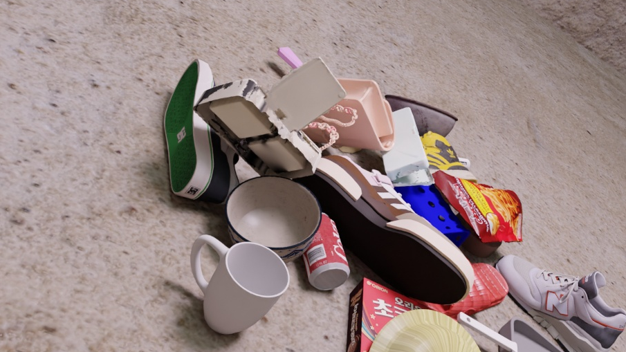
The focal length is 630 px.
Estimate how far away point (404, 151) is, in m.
0.980
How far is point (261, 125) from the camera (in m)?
0.715
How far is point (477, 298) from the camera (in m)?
0.940
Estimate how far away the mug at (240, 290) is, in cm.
67.4
